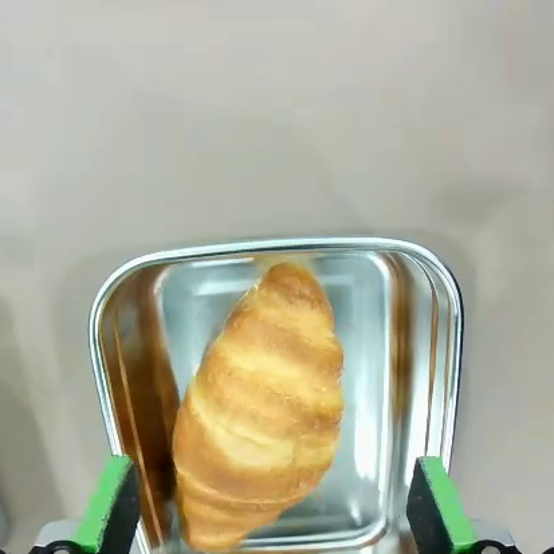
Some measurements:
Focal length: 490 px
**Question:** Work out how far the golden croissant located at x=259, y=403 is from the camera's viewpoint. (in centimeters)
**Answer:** Roughly 17 cm from the viewpoint.

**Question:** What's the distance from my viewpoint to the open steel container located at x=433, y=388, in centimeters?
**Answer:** 18 cm from the camera.

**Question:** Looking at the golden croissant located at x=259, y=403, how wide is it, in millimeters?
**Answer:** Somewhere near 64 mm.

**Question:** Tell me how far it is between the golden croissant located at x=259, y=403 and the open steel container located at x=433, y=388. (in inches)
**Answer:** Around 3 in, point to point.

